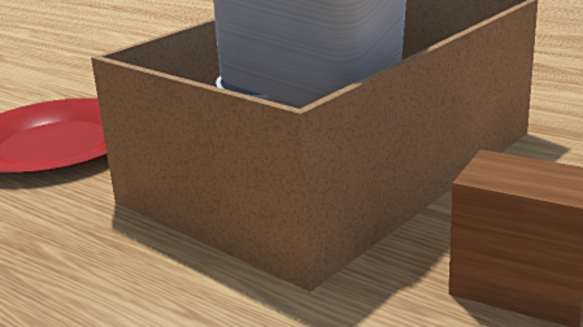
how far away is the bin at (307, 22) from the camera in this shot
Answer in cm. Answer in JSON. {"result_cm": 48.6}
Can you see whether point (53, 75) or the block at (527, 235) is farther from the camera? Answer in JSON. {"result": "point (53, 75)"}
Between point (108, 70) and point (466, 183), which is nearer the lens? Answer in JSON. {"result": "point (466, 183)"}
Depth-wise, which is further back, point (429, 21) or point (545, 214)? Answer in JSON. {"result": "point (429, 21)"}
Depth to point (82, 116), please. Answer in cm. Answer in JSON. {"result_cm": 75.9}
